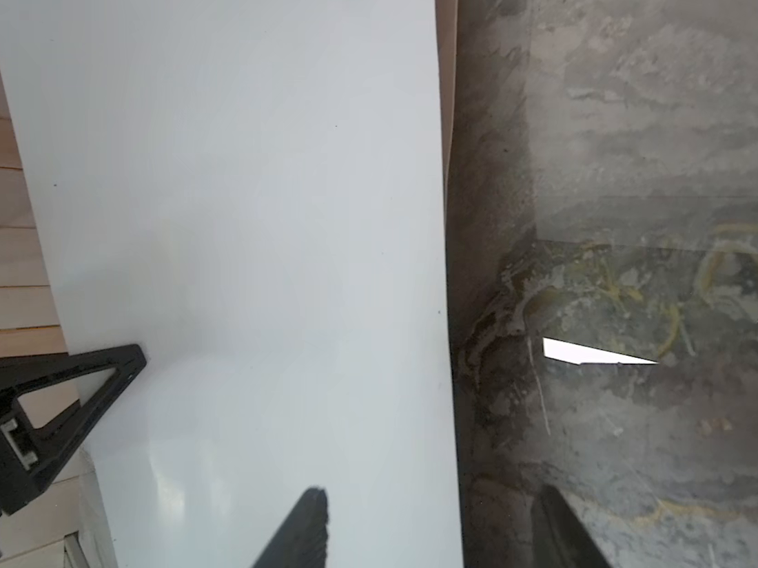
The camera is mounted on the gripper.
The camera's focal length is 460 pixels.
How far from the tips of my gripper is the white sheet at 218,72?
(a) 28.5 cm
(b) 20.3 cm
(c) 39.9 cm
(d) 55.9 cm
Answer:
b
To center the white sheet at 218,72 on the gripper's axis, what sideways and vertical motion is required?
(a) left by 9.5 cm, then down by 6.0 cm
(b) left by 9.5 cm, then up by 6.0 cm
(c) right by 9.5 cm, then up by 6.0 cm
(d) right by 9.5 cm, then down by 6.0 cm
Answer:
b
